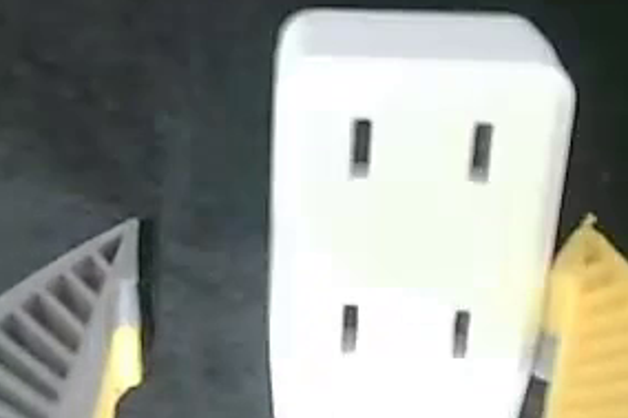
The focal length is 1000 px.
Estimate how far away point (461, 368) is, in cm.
11.3
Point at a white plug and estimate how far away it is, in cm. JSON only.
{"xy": [419, 120], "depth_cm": 9.8}
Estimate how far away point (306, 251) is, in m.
0.105
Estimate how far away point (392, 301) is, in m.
0.109
